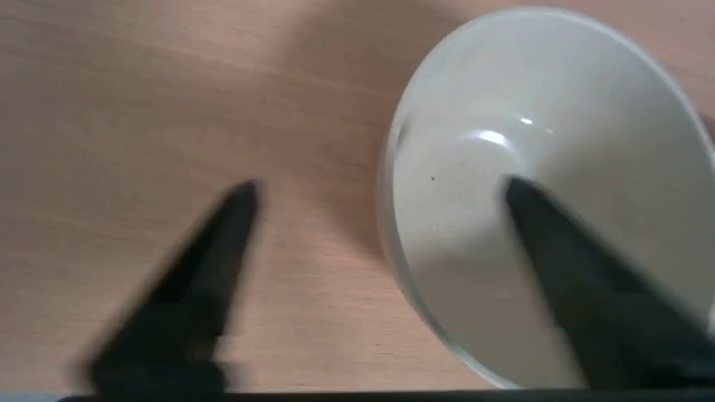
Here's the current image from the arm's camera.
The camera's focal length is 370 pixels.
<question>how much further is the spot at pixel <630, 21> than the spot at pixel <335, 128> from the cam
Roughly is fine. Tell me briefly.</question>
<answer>It's 6 centimetres farther away.</answer>
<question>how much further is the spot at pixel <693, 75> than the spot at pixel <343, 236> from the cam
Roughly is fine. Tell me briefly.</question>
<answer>It's 8 centimetres farther away.</answer>
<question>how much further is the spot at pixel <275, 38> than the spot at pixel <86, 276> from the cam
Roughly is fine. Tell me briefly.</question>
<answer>It's 3 centimetres farther away.</answer>
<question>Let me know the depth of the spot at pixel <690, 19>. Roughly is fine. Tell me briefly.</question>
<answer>It's roughly 25 centimetres from the lens.</answer>
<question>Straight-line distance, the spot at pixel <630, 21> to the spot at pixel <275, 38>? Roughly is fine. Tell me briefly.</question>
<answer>Close to 23 centimetres.</answer>
